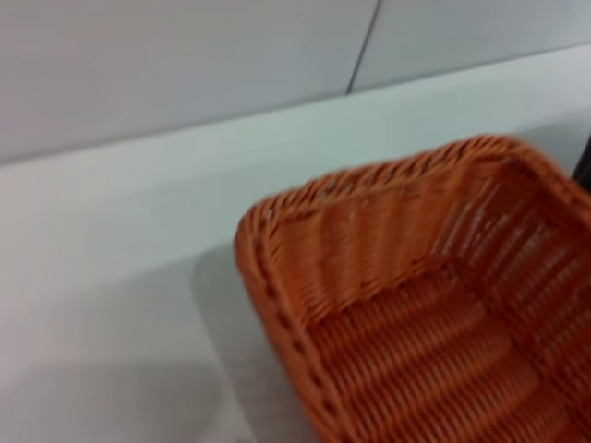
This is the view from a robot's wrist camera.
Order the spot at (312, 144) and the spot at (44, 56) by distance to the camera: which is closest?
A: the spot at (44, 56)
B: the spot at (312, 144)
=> A
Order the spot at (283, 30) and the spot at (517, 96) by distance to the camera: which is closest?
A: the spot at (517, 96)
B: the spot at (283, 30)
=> B
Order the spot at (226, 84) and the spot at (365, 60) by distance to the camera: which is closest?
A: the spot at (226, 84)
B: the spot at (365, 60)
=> A
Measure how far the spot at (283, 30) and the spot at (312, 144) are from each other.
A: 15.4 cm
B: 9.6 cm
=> B
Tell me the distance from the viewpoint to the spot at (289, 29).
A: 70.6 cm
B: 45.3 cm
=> B
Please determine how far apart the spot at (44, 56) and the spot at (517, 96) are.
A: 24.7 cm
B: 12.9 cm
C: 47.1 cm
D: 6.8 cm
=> C
